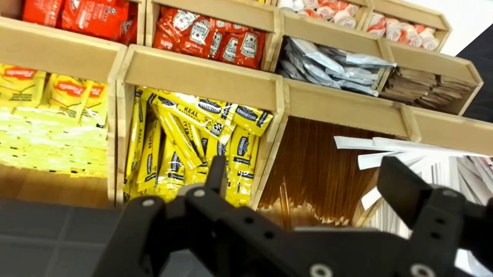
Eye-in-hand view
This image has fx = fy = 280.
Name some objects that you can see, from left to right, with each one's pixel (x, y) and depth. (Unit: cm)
wooden compartment organizer: [29, 45]; 27.9 cm
yellow mayonnaise packet: [68, 95]; 32.6 cm
yellow mayonnaise packet: [95, 110]; 33.6 cm
yellow mayonnaise packet: [134, 151]; 31.6 cm
yellow mayonnaise packet: [146, 179]; 31.6 cm
wooden compartment organizer: [158, 69]; 28.2 cm
red ketchup packet: [161, 40]; 37.0 cm
yellow mayonnaise packet: [171, 171]; 33.9 cm
red ketchup packet: [177, 24]; 37.0 cm
yellow mayonnaise packet: [185, 152]; 32.3 cm
red ketchup packet: [198, 43]; 38.2 cm
red ketchup packet: [215, 52]; 39.1 cm
red ketchup packet: [227, 54]; 39.4 cm
red ketchup packet: [249, 51]; 39.5 cm
yellow mayonnaise packet: [255, 120]; 30.4 cm
wooden compartment organizer: [316, 30]; 38.8 cm

